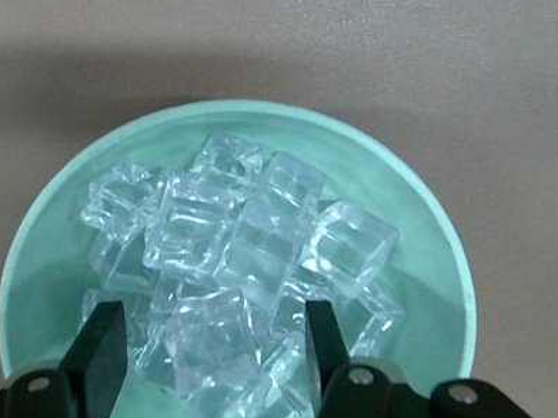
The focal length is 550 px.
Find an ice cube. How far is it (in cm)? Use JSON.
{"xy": [350, 247], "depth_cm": 17.7}
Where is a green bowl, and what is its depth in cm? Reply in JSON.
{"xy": [425, 274], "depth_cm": 16.4}
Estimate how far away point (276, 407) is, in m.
0.183
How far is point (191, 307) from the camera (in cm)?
17.7
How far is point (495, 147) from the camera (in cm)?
19.7
